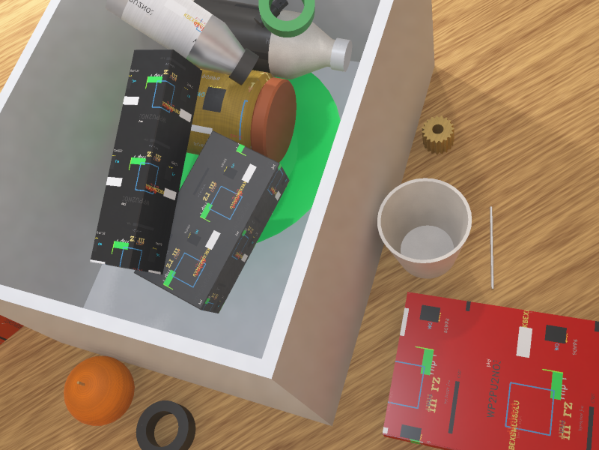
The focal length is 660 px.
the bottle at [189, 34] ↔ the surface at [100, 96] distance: 15 centimeters
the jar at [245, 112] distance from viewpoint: 58 centimeters
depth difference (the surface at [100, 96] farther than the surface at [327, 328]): 15 centimeters
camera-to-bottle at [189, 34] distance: 55 centimeters
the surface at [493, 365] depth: 57 centimeters
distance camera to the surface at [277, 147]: 62 centimeters
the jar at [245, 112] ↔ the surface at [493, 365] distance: 31 centimeters
